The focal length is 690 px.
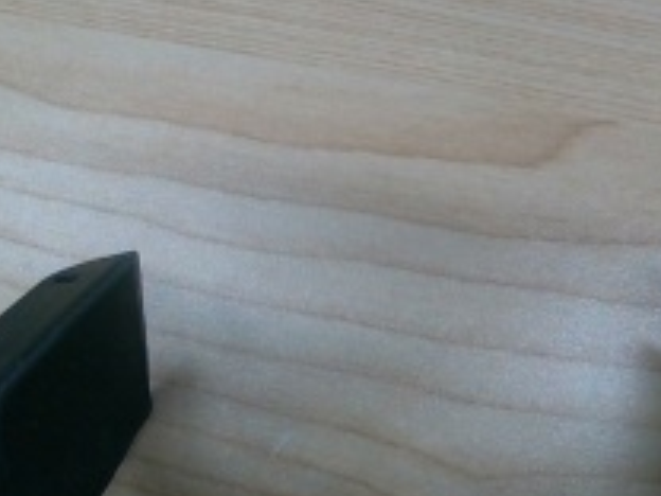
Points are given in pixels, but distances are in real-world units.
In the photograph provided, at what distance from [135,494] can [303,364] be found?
0.03m

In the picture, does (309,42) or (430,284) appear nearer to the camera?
(430,284)

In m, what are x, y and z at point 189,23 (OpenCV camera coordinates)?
(-0.028, -0.045, 0.141)

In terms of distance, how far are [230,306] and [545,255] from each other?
5.3 centimetres

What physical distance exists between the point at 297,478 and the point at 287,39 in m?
0.08

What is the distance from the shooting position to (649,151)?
4.81 inches

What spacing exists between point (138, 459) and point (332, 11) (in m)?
0.09

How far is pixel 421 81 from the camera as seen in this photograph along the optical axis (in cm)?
13.2

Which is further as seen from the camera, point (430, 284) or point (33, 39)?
point (33, 39)

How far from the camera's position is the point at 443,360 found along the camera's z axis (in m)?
0.11

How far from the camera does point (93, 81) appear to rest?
136mm

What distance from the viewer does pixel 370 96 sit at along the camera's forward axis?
0.13 m

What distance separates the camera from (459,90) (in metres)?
0.13

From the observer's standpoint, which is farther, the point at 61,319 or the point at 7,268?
the point at 7,268

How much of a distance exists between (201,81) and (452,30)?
0.05 m

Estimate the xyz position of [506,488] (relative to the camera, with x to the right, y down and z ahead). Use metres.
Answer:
(0.026, 0.035, 0.099)

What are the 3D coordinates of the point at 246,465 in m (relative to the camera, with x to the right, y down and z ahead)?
(-0.012, 0.032, 0.103)

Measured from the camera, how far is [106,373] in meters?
0.08

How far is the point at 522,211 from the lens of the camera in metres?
0.12

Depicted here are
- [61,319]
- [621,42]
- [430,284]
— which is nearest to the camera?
[61,319]

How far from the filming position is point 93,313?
78mm

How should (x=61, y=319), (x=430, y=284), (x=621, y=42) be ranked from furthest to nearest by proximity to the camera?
(x=621, y=42) > (x=430, y=284) > (x=61, y=319)
